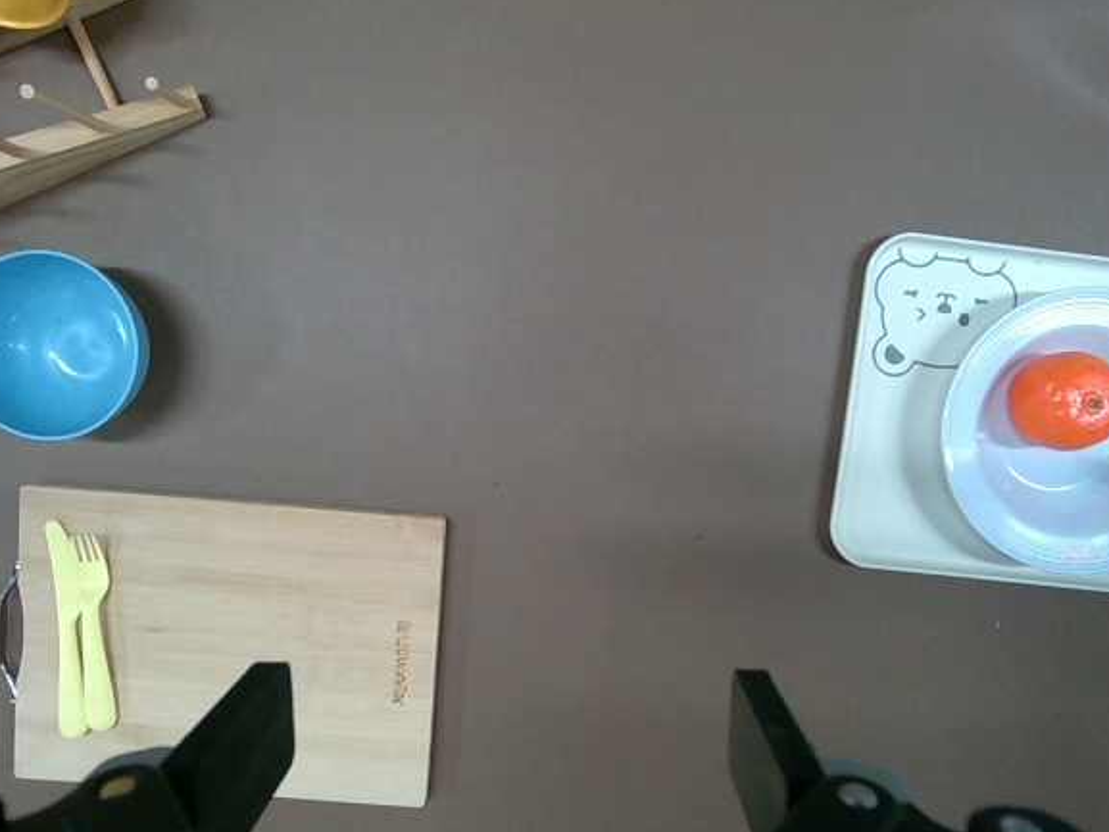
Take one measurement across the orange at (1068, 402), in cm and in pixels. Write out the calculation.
Actual size ≈ 7.2 cm
Endpoints: (1068, 352), (1068, 448)
Size in pixels = 448 - 352 = 96 px
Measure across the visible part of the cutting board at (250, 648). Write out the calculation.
Actual size ≈ 32.7 cm
Endpoints: (23, 631), (435, 662)
Size in pixels = √((435 - 23)² + (662 - 631)²) = 413 px
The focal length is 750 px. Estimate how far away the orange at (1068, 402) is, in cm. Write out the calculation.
Distance from the camera = focal length × actual size / size in pixels = 750 × 7.2 / 96 = 56.2 cm
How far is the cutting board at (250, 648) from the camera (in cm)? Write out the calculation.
Distance from the camera = focal length × actual size / size in pixels = 750 × 32.7 / 413 = 59.4 cm
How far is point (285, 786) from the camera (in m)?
0.598
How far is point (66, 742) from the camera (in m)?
0.594
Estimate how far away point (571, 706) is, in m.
0.611
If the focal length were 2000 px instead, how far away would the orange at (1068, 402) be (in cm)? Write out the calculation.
Distance from the camera = focal length × actual size / size in pixels = 2000 × 7.2 / 96 = 150.0 cm
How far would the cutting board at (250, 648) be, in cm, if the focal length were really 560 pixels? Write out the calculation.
Distance from the camera = focal length × actual size / size in pixels = 560 × 32.7 / 413 = 44.3 cm
